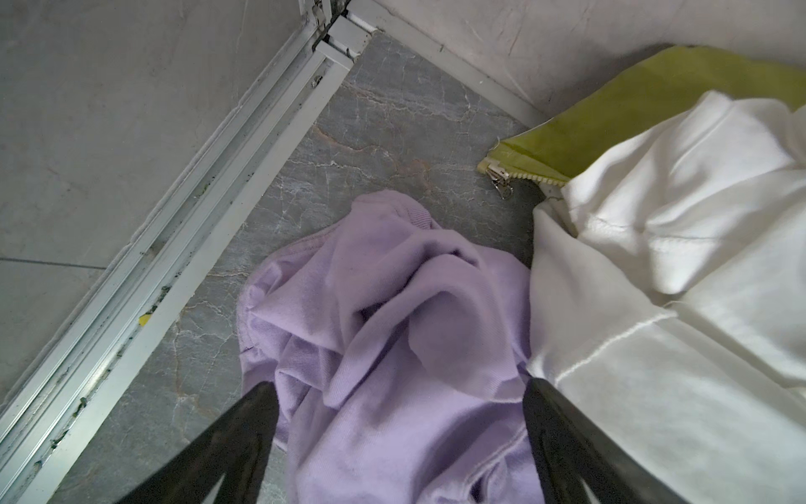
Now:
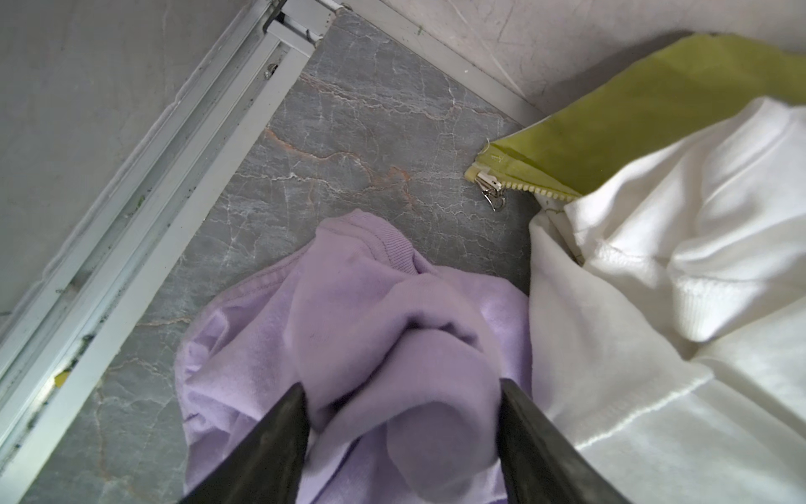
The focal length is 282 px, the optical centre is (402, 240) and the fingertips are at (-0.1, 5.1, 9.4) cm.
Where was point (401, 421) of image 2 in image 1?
[419, 317]
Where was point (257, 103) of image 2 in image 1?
[305, 107]
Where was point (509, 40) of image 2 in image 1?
[518, 55]
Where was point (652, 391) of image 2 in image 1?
[622, 323]
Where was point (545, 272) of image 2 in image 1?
[544, 245]
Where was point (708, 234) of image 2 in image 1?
[673, 200]
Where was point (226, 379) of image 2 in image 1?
[282, 307]
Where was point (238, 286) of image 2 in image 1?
[288, 247]
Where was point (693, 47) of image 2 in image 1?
[672, 57]
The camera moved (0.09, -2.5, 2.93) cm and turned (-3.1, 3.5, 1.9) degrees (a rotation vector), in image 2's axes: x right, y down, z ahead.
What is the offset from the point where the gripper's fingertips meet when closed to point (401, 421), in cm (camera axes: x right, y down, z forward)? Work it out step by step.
Same point in image 1: (419, 317)
Lens distortion: small
Corrected for the turn = (419, 317) rotated by (3.1, -3.5, -1.9) degrees = (404, 300)
Shift in y = 300 - 421 = -121 px
Pixels from centre = 300 - 240 = 60 px
Depth = (focal length · move down - pixels from centre · move ahead) / shift = (282 · (-2.5) - 60 · 2.93) / (-121) = (-705 - 175.8) / (-121) = -880.8 / (-121) = 7.3 cm
Right of the camera ≈ 0.0 cm
Down from the camera ≈ 4.4 cm
From the fingertips = (right, down, depth) - fingertips = (0.0, 4.4, 7.3) - (-0.1, 5.1, 9.4) = (0.1, -0.7, -2.1) cm
Is that point where the fingertips would close? maybe
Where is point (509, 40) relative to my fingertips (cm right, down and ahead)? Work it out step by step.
Same point in image 1: (518, 55)
Lens distortion: small
Corrected for the turn = (518, 55) rotated by (3.1, -3.5, -1.9) degrees = (496, 33)
Shift in x = 496 - 509 = -13 px
Pixels from centre = 496 - 402 = 94 px
Depth = (focal length · move right - pixels from centre · move ahead) / shift = (282 · 0.09 - 94 · 2.93) / (-13) = (25.38 - 275.42) / (-13) = -250.04 / (-13) = 19.2 cm
Right of the camera ≈ 7.4 cm
Down from the camera ≈ -12.7 cm
From the fingertips = (right, down, depth) - fingertips = (7.4, -12.7, 19.2) - (-0.1, 5.1, 9.4) = (7.5, -17.8, 9.8) cm
Is that point where the fingertips would close? no
